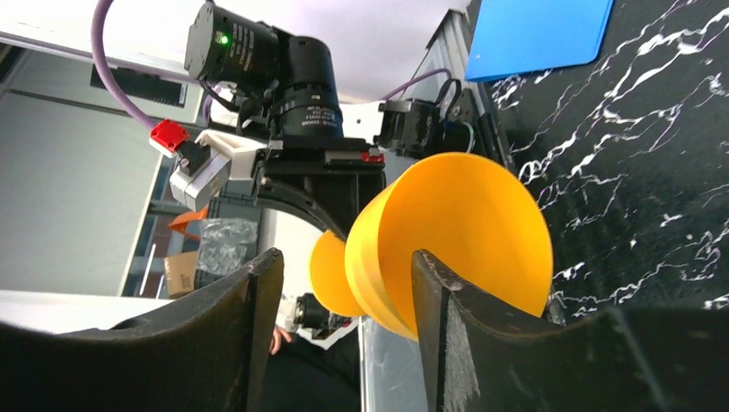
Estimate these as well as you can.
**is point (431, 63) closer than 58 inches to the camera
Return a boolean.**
true

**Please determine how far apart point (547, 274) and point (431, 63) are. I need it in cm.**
approx. 68.9 centimeters

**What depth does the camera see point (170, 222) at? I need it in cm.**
approx. 279.1 centimeters

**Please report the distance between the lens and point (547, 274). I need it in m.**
approx. 0.158 meters

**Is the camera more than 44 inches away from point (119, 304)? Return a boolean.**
true

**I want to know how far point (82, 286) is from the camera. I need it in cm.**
approx. 241.5 centimeters

